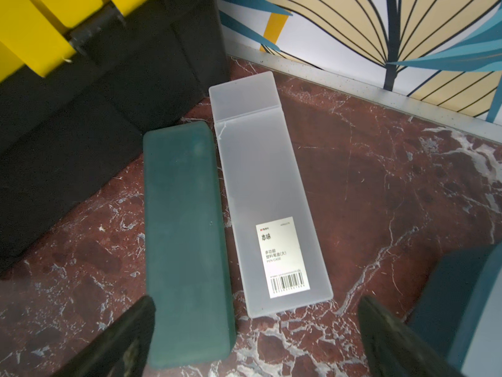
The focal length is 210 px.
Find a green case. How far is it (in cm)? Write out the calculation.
Position in the image: (185, 253)
Endpoints: (146, 246), (225, 244)
Size in pixels = √((225 − 146)² + (246 − 244)²) = 79 px
Real size ≈ 7.1 cm
Distance from the camera = focal length × real size ÷ size in pixels = 210 × 7.1 ÷ 79 = 18.9 cm
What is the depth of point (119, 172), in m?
0.238
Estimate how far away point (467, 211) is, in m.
0.200
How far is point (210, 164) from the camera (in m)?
0.198
